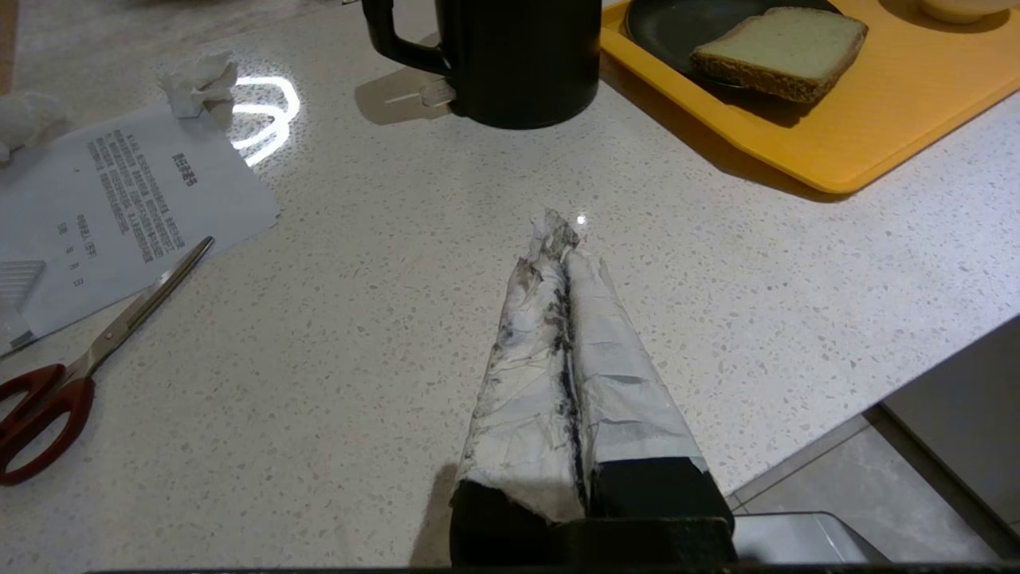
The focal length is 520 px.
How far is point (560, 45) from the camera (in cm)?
40.0
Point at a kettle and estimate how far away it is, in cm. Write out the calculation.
Position in the image: (518, 56)
Endpoints: (403, 64), (598, 64)
Size in pixels = 598 - 403 = 195 px
Actual size ≈ 16.3 cm
Distance from the camera = focal length · actual size / size in pixels = 520 · 16.3 / 195 = 43.5 cm
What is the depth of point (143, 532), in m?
0.275
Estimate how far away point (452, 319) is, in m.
0.340
